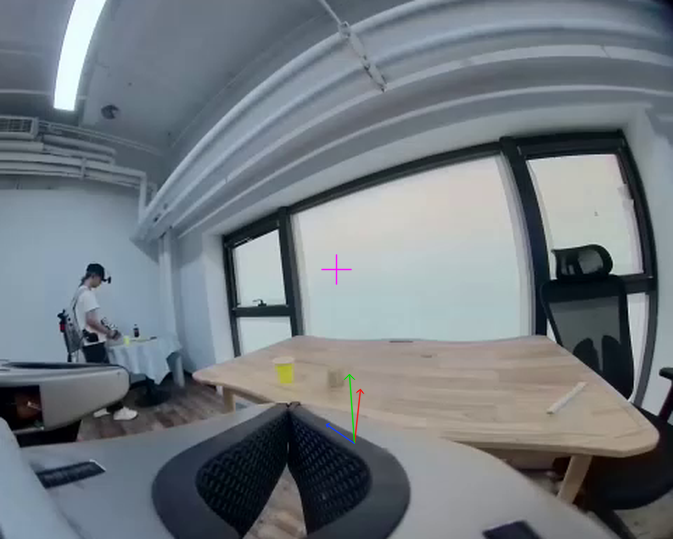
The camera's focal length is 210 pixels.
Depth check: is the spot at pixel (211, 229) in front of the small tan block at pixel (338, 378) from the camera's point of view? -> No.
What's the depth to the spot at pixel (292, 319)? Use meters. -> 1.63 metres.
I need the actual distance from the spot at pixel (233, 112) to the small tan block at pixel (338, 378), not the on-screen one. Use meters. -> 1.28 metres.
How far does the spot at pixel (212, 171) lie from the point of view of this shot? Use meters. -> 1.28 metres.
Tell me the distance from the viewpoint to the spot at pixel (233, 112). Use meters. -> 0.88 metres.
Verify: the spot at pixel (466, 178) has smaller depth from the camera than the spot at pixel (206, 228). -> Yes.
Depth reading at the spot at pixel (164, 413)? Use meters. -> 1.24 metres.
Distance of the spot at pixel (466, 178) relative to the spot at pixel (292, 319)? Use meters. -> 1.54 metres.
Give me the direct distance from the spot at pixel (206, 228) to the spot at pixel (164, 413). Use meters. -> 1.85 metres.
